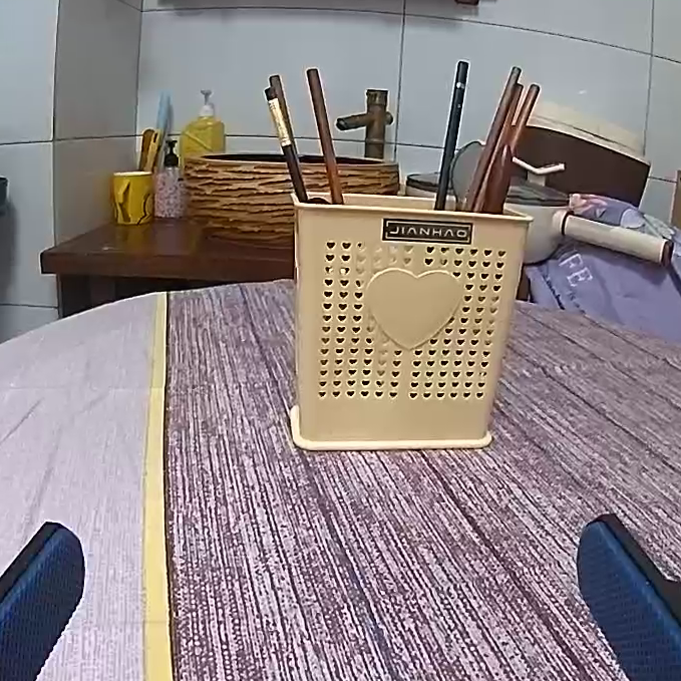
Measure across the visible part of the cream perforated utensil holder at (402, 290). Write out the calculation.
Actual size ≈ 13.2 cm
Opposite edges: (296, 320), (510, 325)
Apparent size = √((510 - 296)² + (325 - 320)²) = 214 px
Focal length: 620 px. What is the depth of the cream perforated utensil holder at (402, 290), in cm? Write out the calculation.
Distance from the camera = focal length × actual size / apparent size = 620 × 13.2 / 214 = 38.2 cm
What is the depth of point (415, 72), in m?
1.25
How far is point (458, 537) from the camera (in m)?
0.31
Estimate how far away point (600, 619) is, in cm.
9.8
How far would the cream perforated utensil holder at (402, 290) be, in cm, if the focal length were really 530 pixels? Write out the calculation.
Distance from the camera = focal length × actual size / apparent size = 530 × 13.2 / 214 = 32.7 cm
